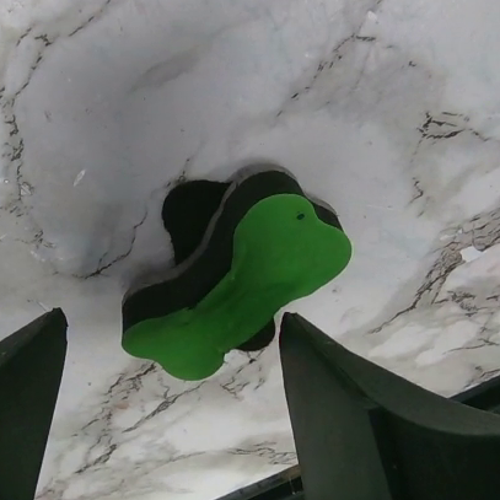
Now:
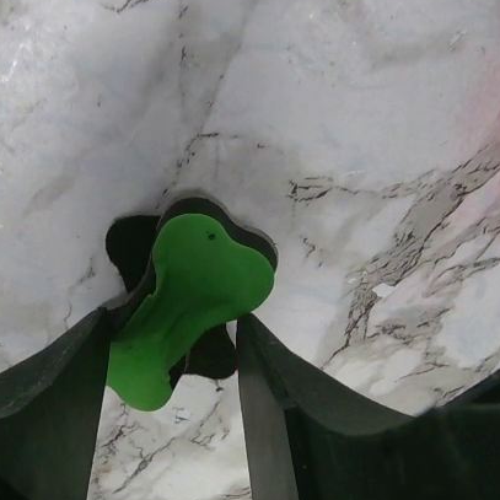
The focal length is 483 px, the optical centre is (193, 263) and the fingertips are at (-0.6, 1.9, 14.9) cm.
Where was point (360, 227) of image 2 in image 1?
[474, 180]
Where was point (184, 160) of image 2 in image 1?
[328, 63]
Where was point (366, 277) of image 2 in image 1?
[459, 236]
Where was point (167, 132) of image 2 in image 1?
[322, 23]
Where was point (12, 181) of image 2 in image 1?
[130, 46]
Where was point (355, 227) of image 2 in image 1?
[470, 179]
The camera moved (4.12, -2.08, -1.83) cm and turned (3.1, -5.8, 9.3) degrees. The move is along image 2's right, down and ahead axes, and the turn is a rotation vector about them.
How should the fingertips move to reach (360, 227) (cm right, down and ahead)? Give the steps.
Same point in image 1: (474, 180)
Lens distortion: small
Corrected for the turn = (474, 180) rotated by (-3.1, 5.8, -9.3) degrees = (524, 151)
Shift in x = 524 - 360 = 164 px
Pixels from centre = 524 - 193 = 331 px
Depth = (focal length * move right - pixels from centre * move ahead) / shift = (483 * 4.12 - 331 * (-1.83)) / 164 = (1989.96 - (-605.73)) / 164 = 2595.69 / 164 = 15.8 cm
Right of the camera = (x - centre x) * depth / focal length = (360 - 193) * 15.8 / 483 = 5.5 cm
Down from the camera = (y - centre y) * depth / focal length = (227 - 263) * 15.8 / 483 = -1.2 cm
Offset = (right, down, depth) - fingertips = (5.5, -1.2, 15.8) - (-0.6, 1.9, 14.9) = (6.1, -3.1, 0.9) cm
Is that point where the fingertips would close? no
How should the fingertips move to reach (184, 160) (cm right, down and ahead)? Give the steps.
Same point in image 1: (328, 63)
Lens distortion: small
Corrected for the turn = (328, 63) rotated by (-3.1, 5.8, -9.3) degrees = (346, 64)
Shift in x = 346 - 184 = 162 px
Pixels from centre = 346 - 193 = 153 px
Depth = (focal length * move right - pixels from centre * move ahead) / shift = (483 * 4.12 - 153 * (-1.83)) / 162 = (1989.96 - (-279.99)) / 162 = 2269.95 / 162 = 14.0 cm
Right of the camera = (x - centre x) * depth / focal length = (184 - 193) * 14.0 / 483 = -0.3 cm
Down from the camera = (y - centre y) * depth / focal length = (160 - 263) * 14.0 / 483 = -3.0 cm
Offset = (right, down, depth) - fingertips = (-0.3, -3.0, 14.0) - (-0.6, 1.9, 14.9) = (0.3, -4.9, -0.9) cm
Is that point where the fingertips would close? no
